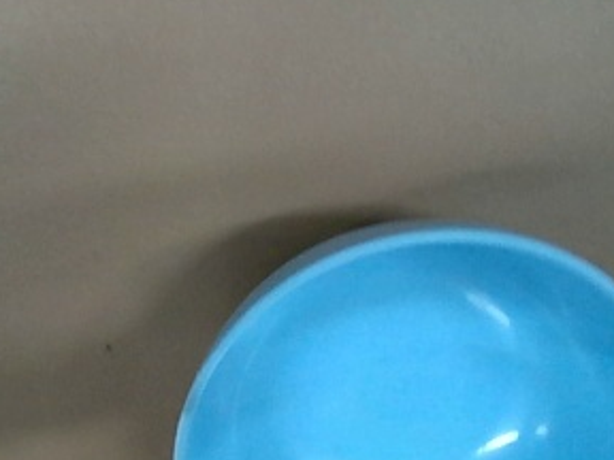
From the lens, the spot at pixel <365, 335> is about 0.26 metres away.
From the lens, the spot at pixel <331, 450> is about 0.27 metres away.
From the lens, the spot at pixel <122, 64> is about 0.23 metres away.
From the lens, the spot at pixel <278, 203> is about 0.25 metres away.
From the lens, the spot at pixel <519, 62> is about 0.25 metres away.
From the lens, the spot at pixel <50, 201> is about 0.24 metres away.
